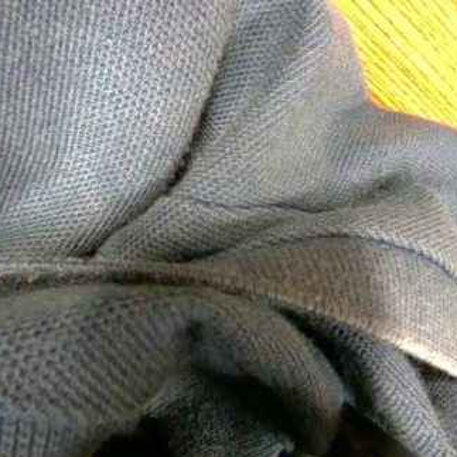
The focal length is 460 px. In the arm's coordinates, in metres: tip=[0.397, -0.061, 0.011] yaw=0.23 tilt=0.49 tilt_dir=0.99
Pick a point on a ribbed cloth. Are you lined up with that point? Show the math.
Ribbed cloth: at (136, 252)
Going straight down, the gripper lands at: (187, 417)
Gap right in the image ≈ -0.009 m
Gap up in the image ≈ 0.034 m
Image right, in the arm's axes = (cos(yaw), sin(yaw)) = (cos(0.23), sin(0.23)) = (0.974, 0.228)
Image up, in the arm's axes = (-sin(yaw), cos(yaw)) = (-0.228, 0.974)
Move = gap right × image right + gap up × image up = -0.009 × (0.974, 0.228) + 0.034 × (-0.228, 0.974) = (-0.017, 0.031) m
New position = tip + move = (0.397, -0.061) + (-0.017, 0.031) = (0.380, -0.030) m
Length of the move = √((-0.017)² + 0.031²) = 0.035 m
Lined up (within 0.02 m)? 0.035 ≥ 0.02, so no
